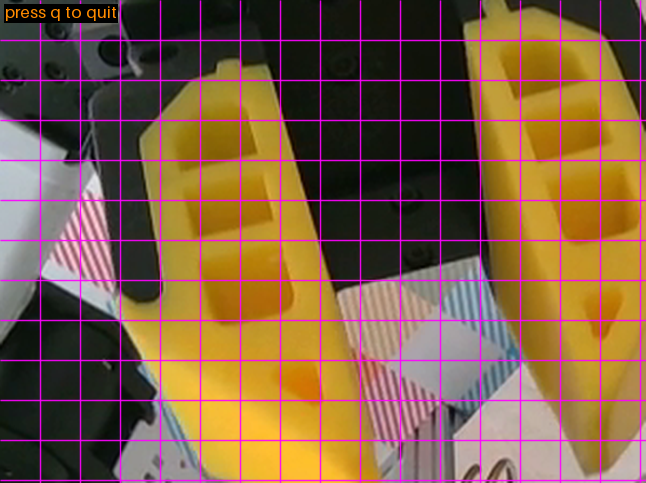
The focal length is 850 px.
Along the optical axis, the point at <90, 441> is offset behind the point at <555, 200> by 323 mm.
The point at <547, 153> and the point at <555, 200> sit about 10 mm from each other.
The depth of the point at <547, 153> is 117 mm.
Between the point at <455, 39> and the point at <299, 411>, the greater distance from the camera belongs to the point at <455, 39>.
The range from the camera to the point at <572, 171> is 109 mm.
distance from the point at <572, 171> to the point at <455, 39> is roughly 37 mm
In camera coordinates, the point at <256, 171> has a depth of 117 mm.
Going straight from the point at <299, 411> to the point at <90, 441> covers 361 mm.
